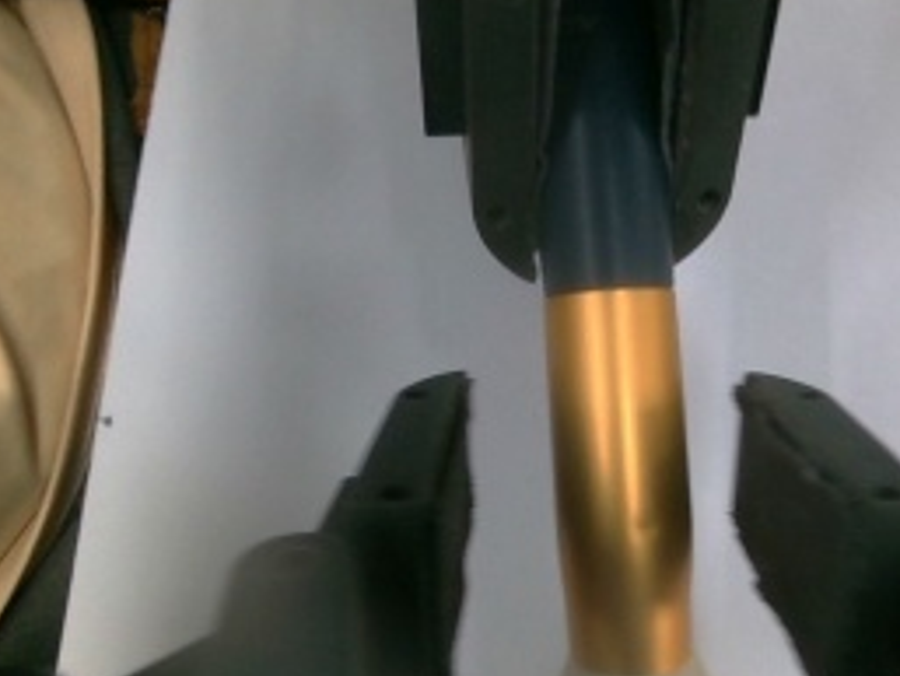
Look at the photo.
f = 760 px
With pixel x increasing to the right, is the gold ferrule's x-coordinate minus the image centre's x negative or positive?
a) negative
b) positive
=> b) positive
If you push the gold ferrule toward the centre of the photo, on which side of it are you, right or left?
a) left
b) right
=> b) right
